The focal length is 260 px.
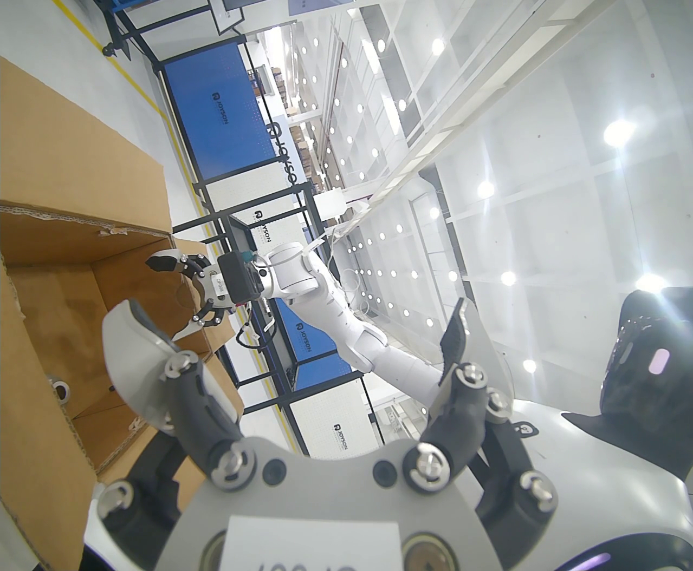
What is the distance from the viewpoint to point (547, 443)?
313 millimetres

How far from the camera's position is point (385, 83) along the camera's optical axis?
441.4cm

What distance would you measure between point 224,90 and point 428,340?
233.42 inches

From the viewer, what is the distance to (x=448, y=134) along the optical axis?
4.542 metres

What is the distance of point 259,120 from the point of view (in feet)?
9.946

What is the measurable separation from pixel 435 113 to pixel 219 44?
10.676 ft

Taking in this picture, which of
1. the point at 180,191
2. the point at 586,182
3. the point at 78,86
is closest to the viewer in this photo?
the point at 78,86

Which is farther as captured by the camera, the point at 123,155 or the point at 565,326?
the point at 565,326

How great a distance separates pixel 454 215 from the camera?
16.474ft

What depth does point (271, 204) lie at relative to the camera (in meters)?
3.128

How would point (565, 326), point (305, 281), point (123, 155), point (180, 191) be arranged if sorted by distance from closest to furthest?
point (123, 155) < point (305, 281) < point (180, 191) < point (565, 326)

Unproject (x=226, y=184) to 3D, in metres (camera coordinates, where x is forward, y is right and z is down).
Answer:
(3.060, -1.456, -1.229)

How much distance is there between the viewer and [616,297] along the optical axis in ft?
9.760

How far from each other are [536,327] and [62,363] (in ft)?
16.532

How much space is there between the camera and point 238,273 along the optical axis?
13.15 inches

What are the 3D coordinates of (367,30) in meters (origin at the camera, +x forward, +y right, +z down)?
(3.956, 0.346, -4.057)

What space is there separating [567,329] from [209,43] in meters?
5.925

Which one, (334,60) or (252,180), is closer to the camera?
(252,180)

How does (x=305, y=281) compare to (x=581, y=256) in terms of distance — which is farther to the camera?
(x=581, y=256)

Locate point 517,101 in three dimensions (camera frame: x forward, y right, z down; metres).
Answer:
(3.430, 2.288, -2.464)

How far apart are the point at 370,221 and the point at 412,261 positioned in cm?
144.7

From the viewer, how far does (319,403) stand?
10.930 ft

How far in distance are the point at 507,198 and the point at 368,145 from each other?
304.4cm
